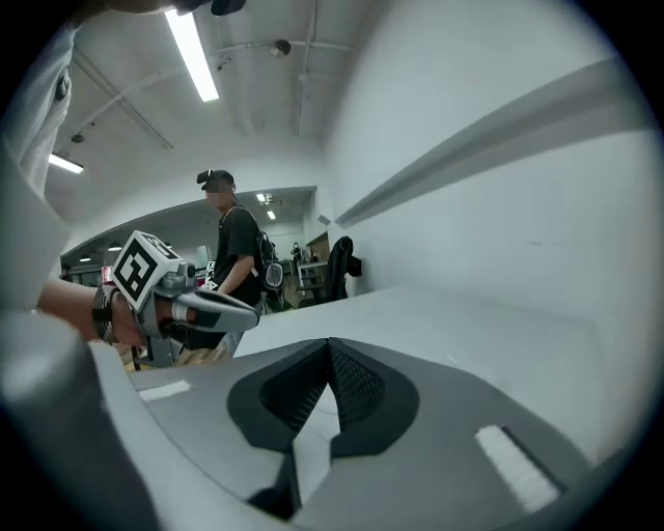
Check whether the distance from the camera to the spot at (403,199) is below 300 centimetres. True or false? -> True.
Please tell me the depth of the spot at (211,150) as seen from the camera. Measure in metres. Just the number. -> 1.868
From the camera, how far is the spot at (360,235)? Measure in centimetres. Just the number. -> 197.2
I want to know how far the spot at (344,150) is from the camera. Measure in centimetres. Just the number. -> 158.8
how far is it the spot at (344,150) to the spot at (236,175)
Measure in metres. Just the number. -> 1.766
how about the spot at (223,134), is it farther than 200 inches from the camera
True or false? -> False.
